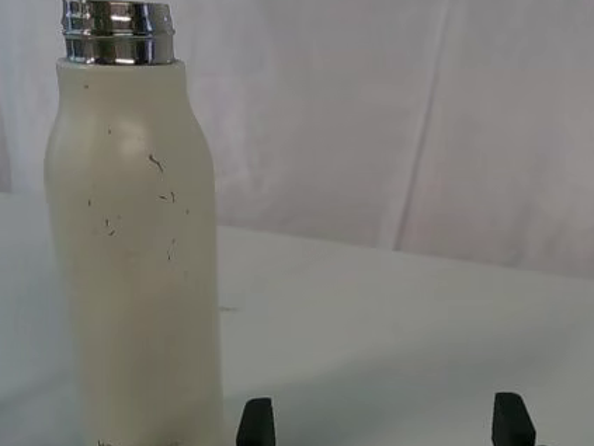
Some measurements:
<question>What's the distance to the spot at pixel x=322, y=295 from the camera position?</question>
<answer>~476 mm</answer>
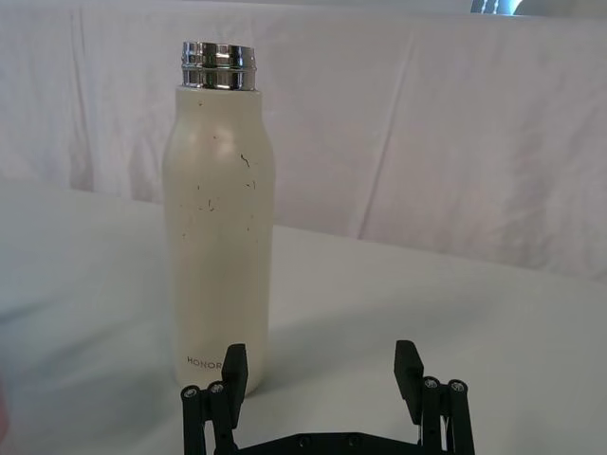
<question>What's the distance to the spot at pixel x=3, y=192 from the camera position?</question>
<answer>~620 mm</answer>
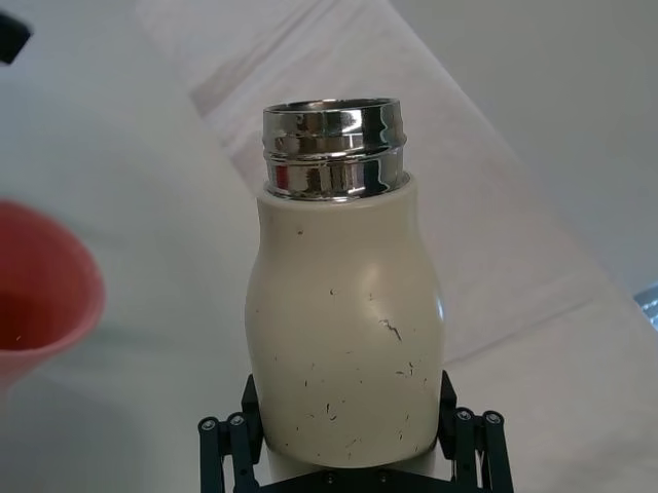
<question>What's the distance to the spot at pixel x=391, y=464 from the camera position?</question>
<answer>~138 mm</answer>
